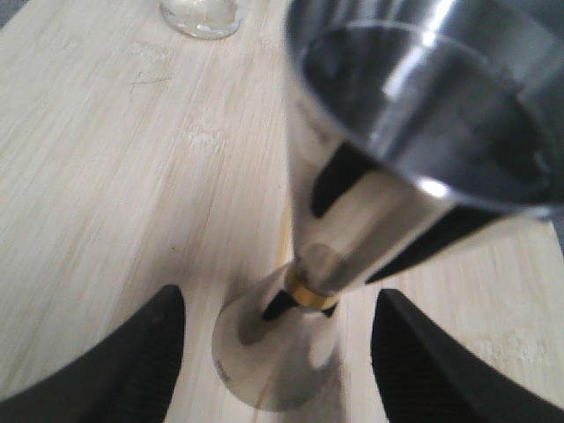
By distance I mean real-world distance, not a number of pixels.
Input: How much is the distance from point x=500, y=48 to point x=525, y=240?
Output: The distance is about 15.7 cm.
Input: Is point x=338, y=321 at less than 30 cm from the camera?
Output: Yes.
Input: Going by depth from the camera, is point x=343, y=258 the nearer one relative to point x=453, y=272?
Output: Yes.
